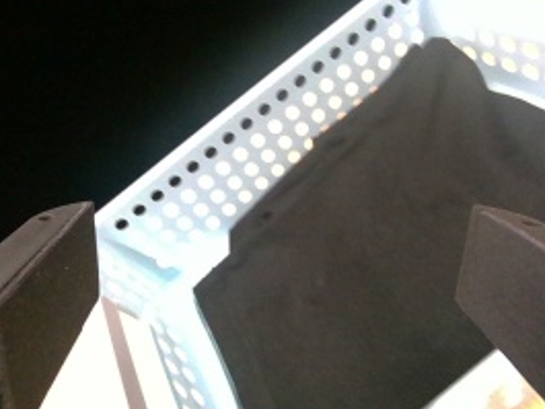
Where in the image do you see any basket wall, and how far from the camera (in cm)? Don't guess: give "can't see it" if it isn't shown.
(293,99), 30.2 centimetres
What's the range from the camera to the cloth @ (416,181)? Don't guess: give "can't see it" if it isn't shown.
Approx. 26.0 centimetres
